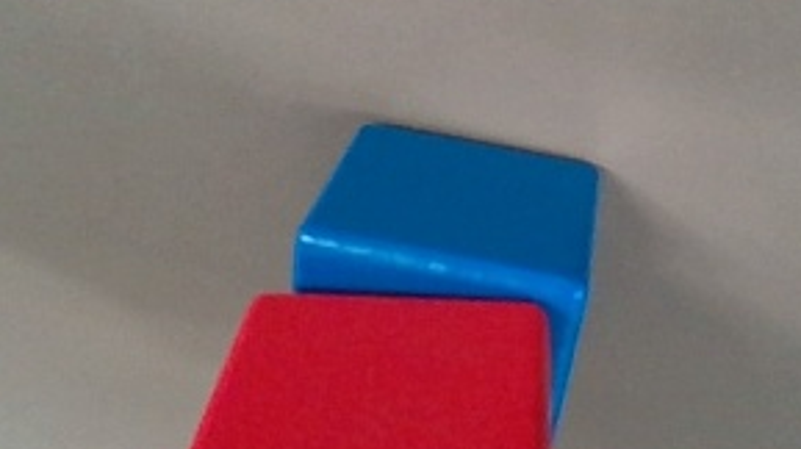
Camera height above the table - 0.20 meters
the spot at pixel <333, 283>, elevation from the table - 0.05 meters
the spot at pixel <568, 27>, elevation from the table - 0.00 meters
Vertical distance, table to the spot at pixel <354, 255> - 0.05 meters
